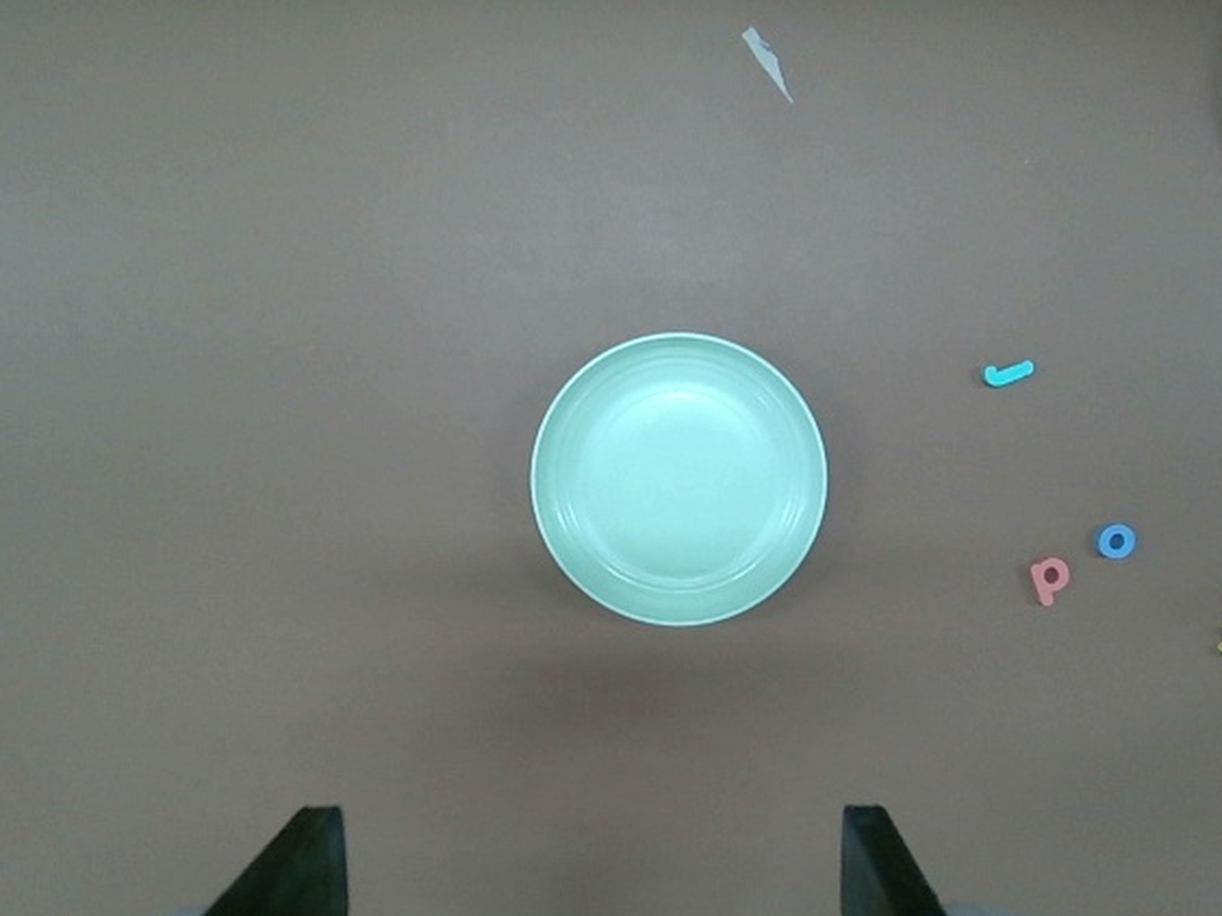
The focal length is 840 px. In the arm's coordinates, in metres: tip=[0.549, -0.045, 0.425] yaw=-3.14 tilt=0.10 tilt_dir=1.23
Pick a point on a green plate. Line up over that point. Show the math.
Green plate: pixel (678, 459)
Where the gripper would land: (655, 485)
Error right in the image ≈ 0.017 m
Error up in the image ≈ 0.017 m
Image right, in the arm's axes = (cos(yaw), sin(yaw)) = (cos(-3.14), sin(-3.14)) = (-1.000, -0.002)
Image up, in the arm's axes = (-sin(yaw), cos(yaw)) = (0.002, -1.000)
Move = error right * image right + error up * image up = 0.017 * (-1.000, -0.002) + 0.017 * (0.002, -1.000) = (-0.017, -0.017) m
Target = tip + move = (0.549, -0.045) + (-0.017, -0.017) = (0.532, -0.062) m
Distance to move = sqrt((-0.017)^2 + (-0.017)^2) = 0.024 m
Lined up before the move (within 0.02 m)? 0.024 >= 0.02, so no
